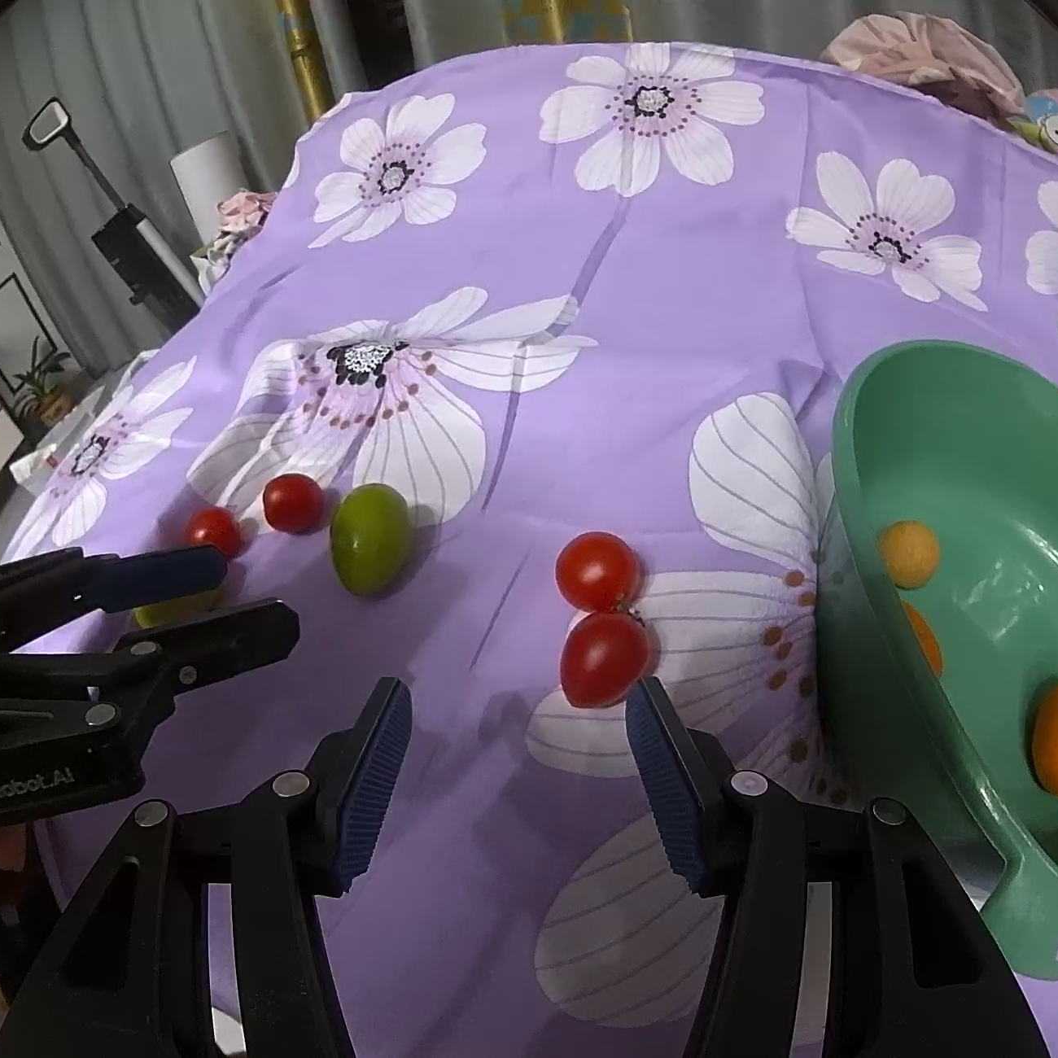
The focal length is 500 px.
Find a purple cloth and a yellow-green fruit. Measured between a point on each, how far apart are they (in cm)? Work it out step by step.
Purple cloth: pixel (610, 277), depth ≈ 32.7 cm
Yellow-green fruit: pixel (370, 534), depth ≈ 17.9 cm
Offset across the image ≈ 23.5 cm
Depth offset = 32.7 − 17.9 = 14.8 cm
Distance = √(offset across the image² + depth offset²) = √(23.5² + 14.8²) = 27.8 cm
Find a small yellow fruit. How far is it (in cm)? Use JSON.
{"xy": [909, 545], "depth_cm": 14.5}
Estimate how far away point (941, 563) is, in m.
0.15
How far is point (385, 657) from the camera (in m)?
0.18
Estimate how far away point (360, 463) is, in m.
0.24
